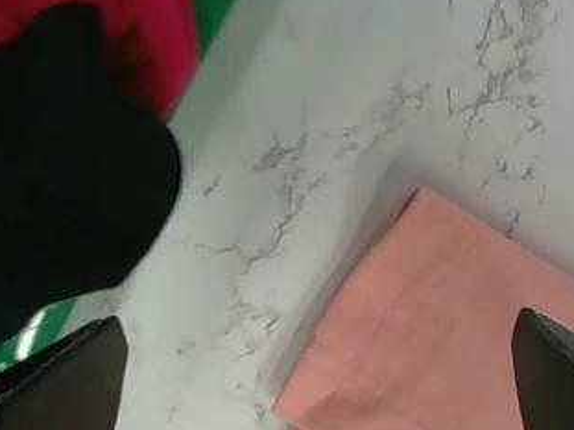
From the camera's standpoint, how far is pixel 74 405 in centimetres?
11.8

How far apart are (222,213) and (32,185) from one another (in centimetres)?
9.7

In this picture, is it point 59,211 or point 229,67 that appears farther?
point 229,67

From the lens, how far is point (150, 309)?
239 mm

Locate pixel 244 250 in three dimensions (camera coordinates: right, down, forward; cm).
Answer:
(-1.4, 1.2, 23.6)

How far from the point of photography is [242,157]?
231mm

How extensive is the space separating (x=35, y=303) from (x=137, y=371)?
0.085 m

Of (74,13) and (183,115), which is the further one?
(183,115)

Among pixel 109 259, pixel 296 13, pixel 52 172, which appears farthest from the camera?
pixel 296 13

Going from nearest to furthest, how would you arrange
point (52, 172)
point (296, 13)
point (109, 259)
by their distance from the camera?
point (52, 172), point (109, 259), point (296, 13)

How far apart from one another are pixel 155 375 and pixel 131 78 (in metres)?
0.122

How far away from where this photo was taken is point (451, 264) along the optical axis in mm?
237

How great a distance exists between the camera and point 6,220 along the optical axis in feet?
0.504

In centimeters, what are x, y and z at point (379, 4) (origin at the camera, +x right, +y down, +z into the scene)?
(2.8, -6.4, 22.3)

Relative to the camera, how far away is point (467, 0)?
223 mm

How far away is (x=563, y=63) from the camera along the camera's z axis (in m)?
0.227

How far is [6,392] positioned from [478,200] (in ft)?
0.558

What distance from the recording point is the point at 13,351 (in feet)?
0.577

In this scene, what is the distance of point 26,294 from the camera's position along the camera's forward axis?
0.164 metres

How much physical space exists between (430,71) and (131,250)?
115 mm

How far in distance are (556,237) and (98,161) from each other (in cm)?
15.8

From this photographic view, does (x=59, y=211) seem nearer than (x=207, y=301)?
Yes

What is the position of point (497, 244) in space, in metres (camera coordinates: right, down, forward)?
(0.070, 0.010, 0.236)
